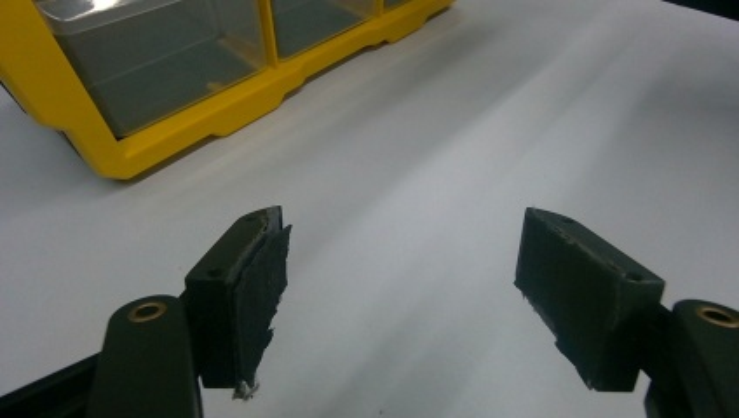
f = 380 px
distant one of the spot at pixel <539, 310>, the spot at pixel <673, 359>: spot at pixel <539, 310>
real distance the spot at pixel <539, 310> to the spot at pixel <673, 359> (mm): 33
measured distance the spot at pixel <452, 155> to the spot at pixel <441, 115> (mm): 45
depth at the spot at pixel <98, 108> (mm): 205
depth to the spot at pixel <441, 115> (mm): 299
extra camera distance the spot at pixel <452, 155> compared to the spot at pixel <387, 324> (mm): 80
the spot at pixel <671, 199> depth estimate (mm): 256
